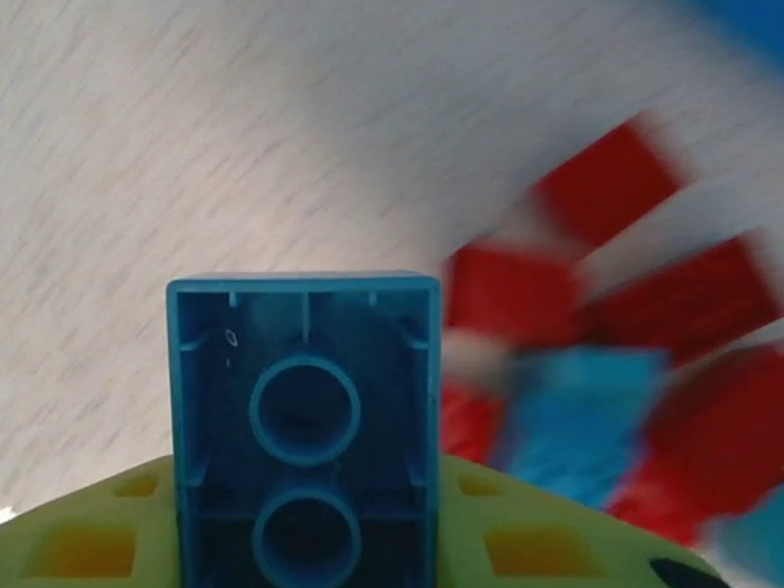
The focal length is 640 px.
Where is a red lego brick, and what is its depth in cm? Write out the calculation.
Location: (618, 178)
Endpoints: (556, 222), (658, 152)
Span in the image = √((658 − 556)² + (222 − 152)²) = 124 px
Physical span ≈ 4.4 cm
Depth = focal length × physical span ÷ span in the image = 640 × 4.4 ÷ 124 = 22.7 cm
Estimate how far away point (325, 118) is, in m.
0.253
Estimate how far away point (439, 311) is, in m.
0.073
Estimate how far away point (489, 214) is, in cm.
24.7
